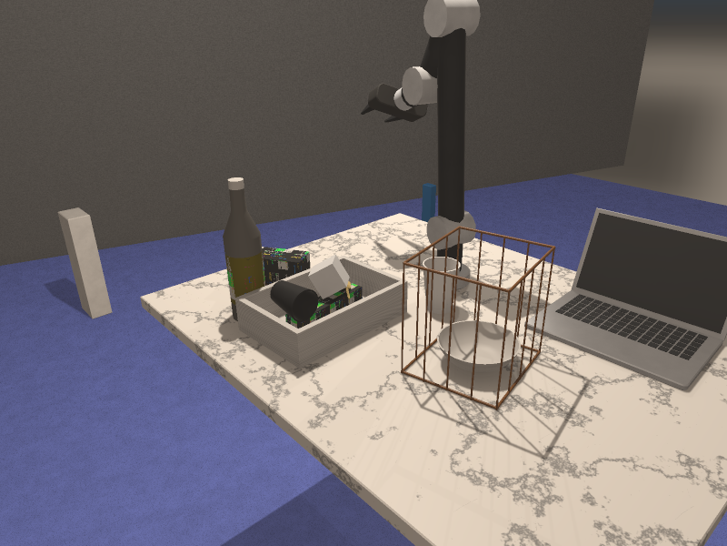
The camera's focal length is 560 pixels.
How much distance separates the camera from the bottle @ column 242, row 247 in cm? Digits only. 112
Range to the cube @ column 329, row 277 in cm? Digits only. 117
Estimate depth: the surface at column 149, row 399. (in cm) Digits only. 239
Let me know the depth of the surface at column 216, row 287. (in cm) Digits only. 135
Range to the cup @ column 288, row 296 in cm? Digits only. 109
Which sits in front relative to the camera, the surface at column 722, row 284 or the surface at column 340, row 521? surface at column 722, row 284
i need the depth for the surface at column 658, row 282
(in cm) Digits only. 116
